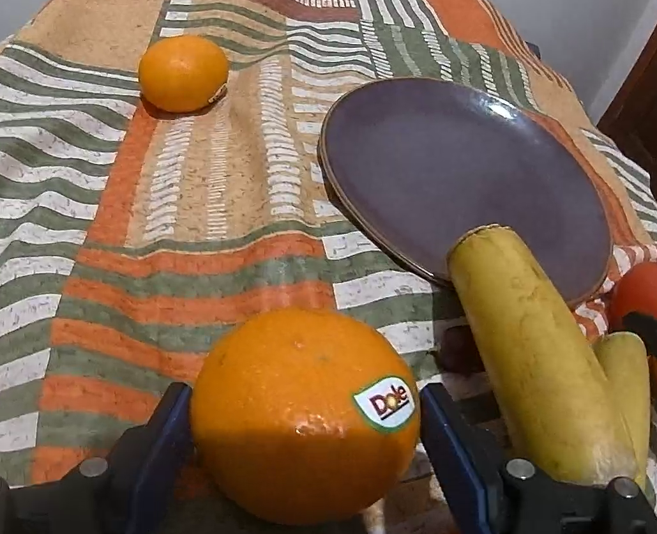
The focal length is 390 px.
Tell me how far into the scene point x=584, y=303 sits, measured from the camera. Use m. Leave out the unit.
0.189
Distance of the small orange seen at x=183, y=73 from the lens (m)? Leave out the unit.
0.223
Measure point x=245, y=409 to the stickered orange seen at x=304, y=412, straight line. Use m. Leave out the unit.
0.014
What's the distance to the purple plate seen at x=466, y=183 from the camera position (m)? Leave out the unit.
0.229
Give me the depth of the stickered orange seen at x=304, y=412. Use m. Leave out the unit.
0.084
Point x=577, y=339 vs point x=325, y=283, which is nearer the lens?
point x=577, y=339
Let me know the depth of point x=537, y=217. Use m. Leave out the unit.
0.225
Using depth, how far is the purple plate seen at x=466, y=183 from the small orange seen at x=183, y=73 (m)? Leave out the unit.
0.194
